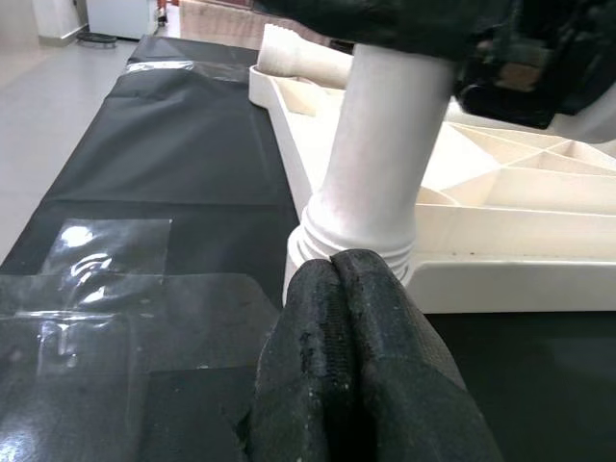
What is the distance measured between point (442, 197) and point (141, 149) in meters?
0.236

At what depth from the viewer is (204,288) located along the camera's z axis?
0.195 metres

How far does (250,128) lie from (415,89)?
28.2cm

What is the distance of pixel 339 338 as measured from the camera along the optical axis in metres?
0.063

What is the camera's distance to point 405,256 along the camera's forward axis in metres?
0.154

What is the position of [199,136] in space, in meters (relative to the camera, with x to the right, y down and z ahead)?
(-0.104, -0.081, 0.345)

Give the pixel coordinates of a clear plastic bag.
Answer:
(95, 279)

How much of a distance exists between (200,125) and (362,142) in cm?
27.2

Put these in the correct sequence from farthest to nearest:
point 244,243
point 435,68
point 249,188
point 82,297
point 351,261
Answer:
point 249,188 > point 244,243 > point 82,297 > point 435,68 > point 351,261

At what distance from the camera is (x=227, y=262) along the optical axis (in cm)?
21.5

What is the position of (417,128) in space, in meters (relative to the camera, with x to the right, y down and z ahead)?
(0.034, -0.032, 0.125)

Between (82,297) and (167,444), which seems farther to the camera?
(82,297)

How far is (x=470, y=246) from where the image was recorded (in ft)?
0.651

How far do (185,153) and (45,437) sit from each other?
0.754ft

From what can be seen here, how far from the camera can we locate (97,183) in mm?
259

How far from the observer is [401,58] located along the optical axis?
0.110m

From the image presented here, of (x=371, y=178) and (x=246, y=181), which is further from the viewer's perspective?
(x=246, y=181)

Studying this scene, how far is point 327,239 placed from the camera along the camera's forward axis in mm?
156
